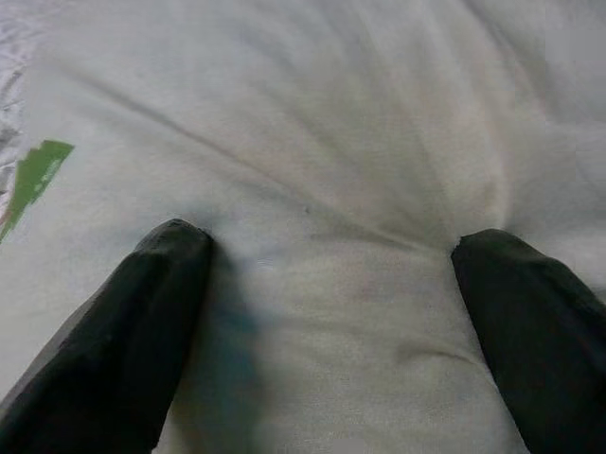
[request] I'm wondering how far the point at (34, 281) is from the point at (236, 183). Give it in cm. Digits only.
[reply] 6.0
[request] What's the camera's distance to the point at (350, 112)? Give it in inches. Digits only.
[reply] 4.1
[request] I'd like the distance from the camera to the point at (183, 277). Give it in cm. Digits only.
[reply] 7.8
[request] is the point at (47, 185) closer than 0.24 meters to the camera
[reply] yes
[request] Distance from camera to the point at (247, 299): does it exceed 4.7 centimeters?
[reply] yes
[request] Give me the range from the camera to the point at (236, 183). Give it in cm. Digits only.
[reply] 10.1
